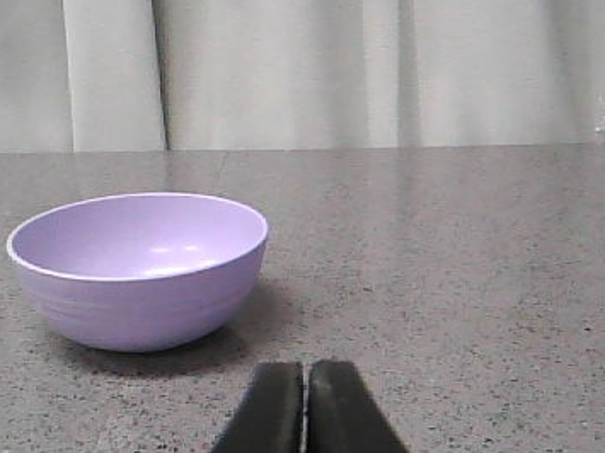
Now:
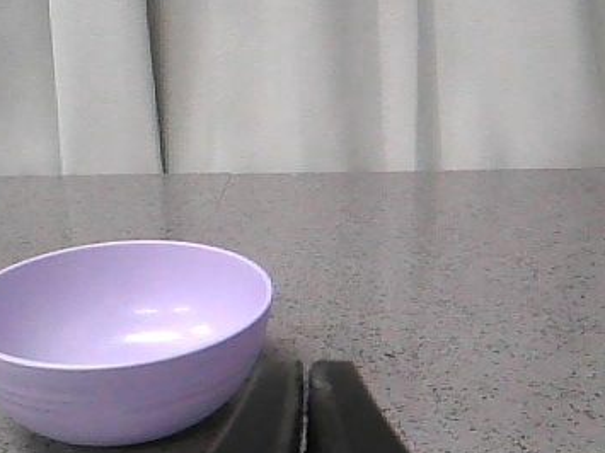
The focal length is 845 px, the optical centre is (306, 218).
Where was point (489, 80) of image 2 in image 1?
[464, 65]
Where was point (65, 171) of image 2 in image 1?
[77, 148]
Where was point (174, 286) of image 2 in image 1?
[184, 231]
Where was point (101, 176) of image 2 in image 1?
[110, 153]
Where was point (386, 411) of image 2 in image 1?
[363, 329]
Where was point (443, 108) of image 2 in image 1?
[422, 90]
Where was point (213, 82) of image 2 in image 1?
[212, 67]
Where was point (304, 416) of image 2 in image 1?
on the gripper
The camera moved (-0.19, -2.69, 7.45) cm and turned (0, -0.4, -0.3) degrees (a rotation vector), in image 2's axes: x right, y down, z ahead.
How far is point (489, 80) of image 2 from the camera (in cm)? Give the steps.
Same point in image 1: (464, 65)
Lens distortion: small
With the camera's turn undone = (464, 65) rotated by (0, 0.4, 0.3) degrees = (471, 66)
Parallax in x = 471 - 489 = -18 px
Pixels from centre = 471 - 306 = 165 px
Depth = (focal length * move right - pixels from centre * move ahead) / parallax = (845 * (-0.19) - 165 * 7.45) / (-18) = (-160.55 - 1229.25) / (-18) = -1389.8 / (-18) = 77.2 cm
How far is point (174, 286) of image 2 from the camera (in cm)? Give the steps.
Same point in image 1: (184, 231)
Lens distortion: small
With the camera's turn undone = (184, 231) rotated by (0, 0.4, 0.3) degrees = (190, 230)
Parallax in y = 230 - 286 = -56 px
Pixels from centre = 230 - 218 = 12 px
Depth = (focal length * move down - pixels from centre * move ahead) / parallax = (845 * (-2.69) - 12 * 7.45) / (-56) = (-2273.05 - 89.4) / (-56) = -2362.45 / (-56) = 42.2 cm
